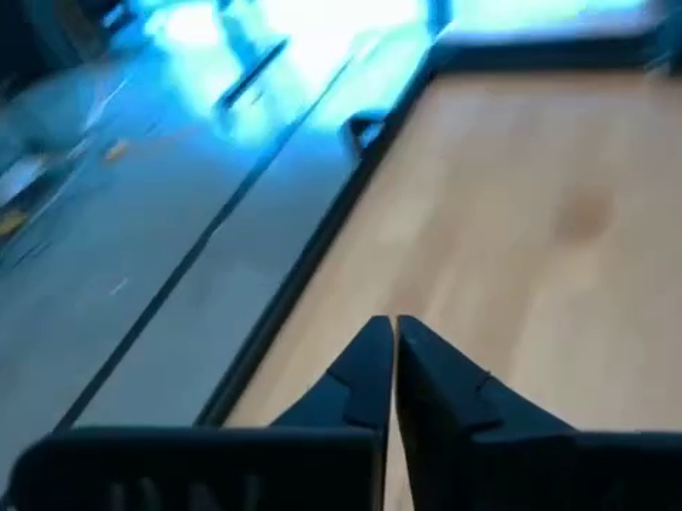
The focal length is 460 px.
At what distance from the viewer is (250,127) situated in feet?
9.392

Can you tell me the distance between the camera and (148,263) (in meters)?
2.346

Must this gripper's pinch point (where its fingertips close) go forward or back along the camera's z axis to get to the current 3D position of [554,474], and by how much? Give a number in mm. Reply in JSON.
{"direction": "back", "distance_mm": 69}

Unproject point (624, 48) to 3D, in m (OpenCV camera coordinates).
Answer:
(0.383, -0.279, 0.609)

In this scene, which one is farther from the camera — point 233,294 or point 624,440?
point 233,294

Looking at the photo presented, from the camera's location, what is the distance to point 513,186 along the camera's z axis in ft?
1.756

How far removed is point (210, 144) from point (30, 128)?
1659 millimetres

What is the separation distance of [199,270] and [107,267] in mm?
608

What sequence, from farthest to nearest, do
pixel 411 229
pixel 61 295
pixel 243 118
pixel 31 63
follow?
pixel 31 63 > pixel 243 118 > pixel 61 295 > pixel 411 229

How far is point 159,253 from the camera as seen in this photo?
7.765 feet

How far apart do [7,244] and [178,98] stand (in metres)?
1.524

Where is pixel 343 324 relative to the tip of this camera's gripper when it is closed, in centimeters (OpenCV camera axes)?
(-1.0, 5.2, 37.2)

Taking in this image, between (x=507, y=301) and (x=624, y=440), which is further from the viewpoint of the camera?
(x=507, y=301)

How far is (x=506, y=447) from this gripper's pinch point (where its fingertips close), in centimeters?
6.0

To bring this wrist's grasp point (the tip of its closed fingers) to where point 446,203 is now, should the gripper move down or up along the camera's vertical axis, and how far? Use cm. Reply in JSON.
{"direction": "up", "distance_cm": 8.3}

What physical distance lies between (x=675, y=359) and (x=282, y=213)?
2014 millimetres

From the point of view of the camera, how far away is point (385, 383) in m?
0.070

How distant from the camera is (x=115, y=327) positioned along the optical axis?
211.7cm

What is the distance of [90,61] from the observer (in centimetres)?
405.2

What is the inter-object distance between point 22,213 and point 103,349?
1.669 m

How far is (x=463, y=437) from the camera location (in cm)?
6.1

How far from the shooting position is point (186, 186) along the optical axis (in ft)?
8.796

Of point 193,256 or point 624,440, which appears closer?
point 624,440

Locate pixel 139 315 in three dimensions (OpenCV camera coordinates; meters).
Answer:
(-0.918, 0.276, 2.113)

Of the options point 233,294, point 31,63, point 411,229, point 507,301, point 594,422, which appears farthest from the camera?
point 31,63

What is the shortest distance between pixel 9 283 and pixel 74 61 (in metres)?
2.278

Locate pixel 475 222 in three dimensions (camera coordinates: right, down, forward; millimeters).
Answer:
(153, -38, 520)
